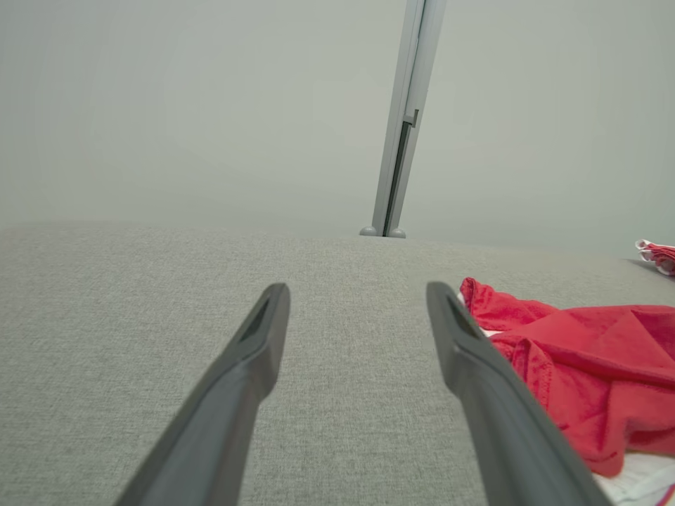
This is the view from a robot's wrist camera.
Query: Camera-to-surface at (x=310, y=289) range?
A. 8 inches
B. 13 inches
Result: B
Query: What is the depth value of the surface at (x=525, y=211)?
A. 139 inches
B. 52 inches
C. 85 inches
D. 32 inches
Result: D
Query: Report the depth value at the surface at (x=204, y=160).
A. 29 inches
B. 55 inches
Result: A
